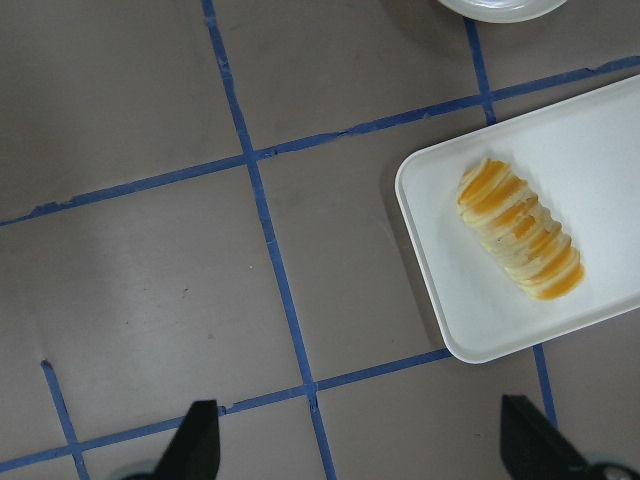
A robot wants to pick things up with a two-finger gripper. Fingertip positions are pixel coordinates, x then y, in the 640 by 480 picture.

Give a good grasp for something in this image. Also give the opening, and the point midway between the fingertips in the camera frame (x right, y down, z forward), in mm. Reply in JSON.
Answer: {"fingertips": [[479, 259], [547, 201]], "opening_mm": 87, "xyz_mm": [184, -6, 454]}

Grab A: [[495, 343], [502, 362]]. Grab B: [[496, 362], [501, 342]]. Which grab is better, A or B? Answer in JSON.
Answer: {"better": "A", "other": "off_balance"}

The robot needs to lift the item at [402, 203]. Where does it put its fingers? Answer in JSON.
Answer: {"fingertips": [[396, 252], [437, 248]]}

